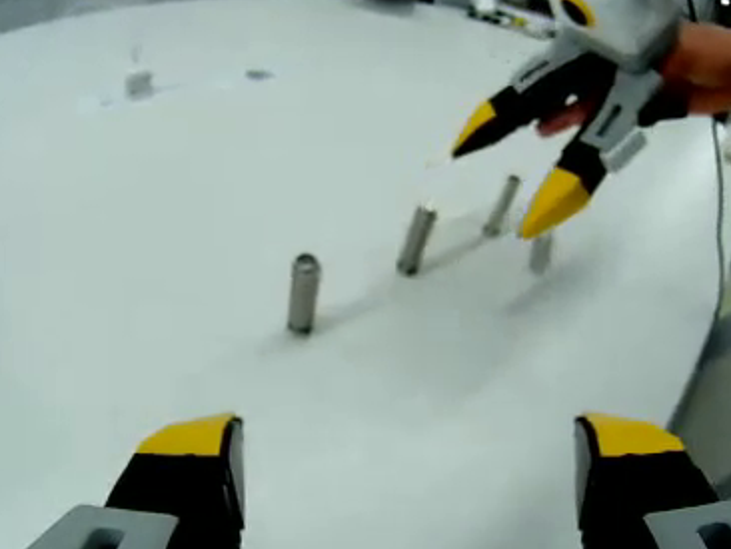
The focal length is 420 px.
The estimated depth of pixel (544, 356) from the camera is 27.3 cm.
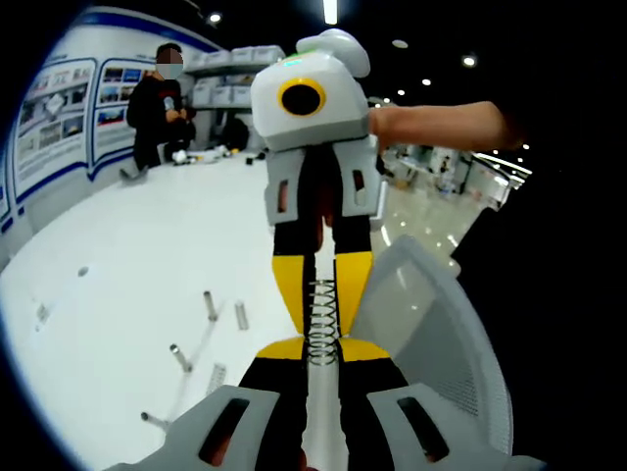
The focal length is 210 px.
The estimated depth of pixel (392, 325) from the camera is 31.6 cm.
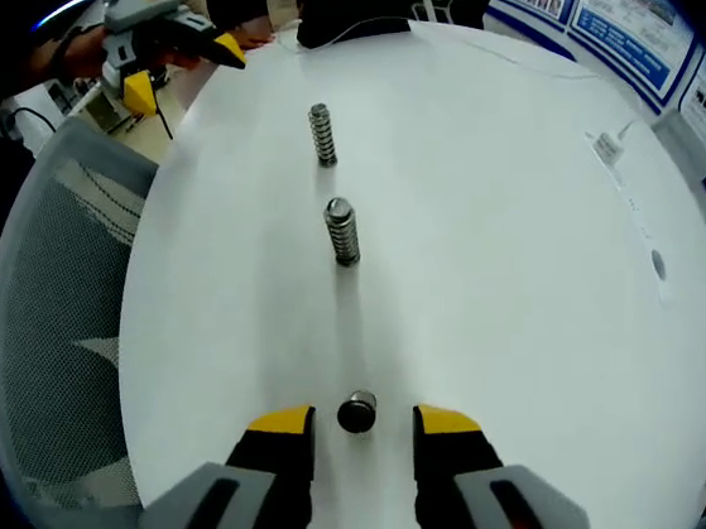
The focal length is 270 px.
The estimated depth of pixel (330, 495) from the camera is 11.8 cm.
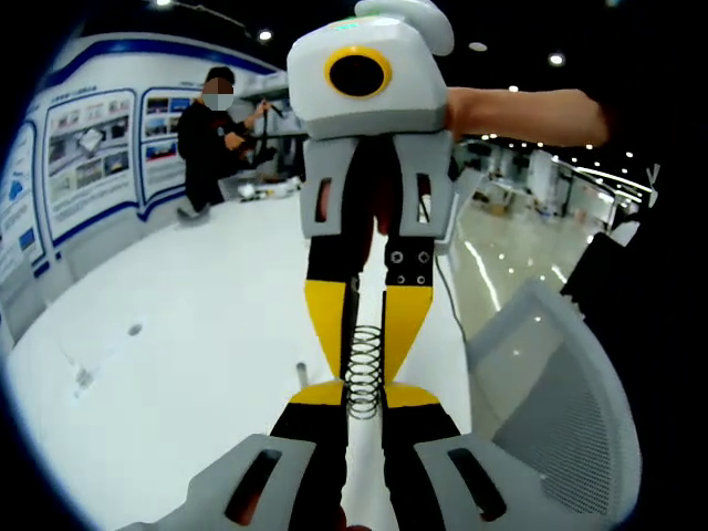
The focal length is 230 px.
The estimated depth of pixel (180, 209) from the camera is 79.2 cm.
